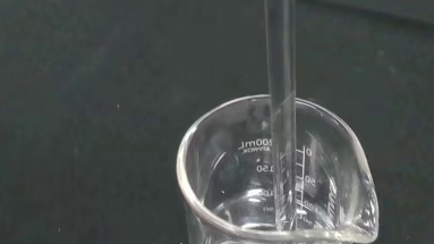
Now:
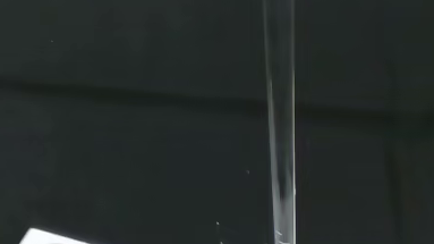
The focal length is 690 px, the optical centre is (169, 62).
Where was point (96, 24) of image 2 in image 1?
out of view
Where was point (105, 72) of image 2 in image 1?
out of view
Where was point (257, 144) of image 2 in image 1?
out of view
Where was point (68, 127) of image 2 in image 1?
out of view
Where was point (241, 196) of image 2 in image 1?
out of view
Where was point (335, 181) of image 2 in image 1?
out of view
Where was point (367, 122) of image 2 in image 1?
out of view
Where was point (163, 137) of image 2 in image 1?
out of view
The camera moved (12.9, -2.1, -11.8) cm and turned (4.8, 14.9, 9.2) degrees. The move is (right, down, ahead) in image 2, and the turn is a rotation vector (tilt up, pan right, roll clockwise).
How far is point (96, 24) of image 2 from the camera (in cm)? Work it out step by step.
Same point in image 1: out of view, so can't triangulate
Depth ≈ 66.6 cm
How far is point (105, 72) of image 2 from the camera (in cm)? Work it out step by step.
Same point in image 1: out of view, so can't triangulate
Depth ≈ 60.7 cm
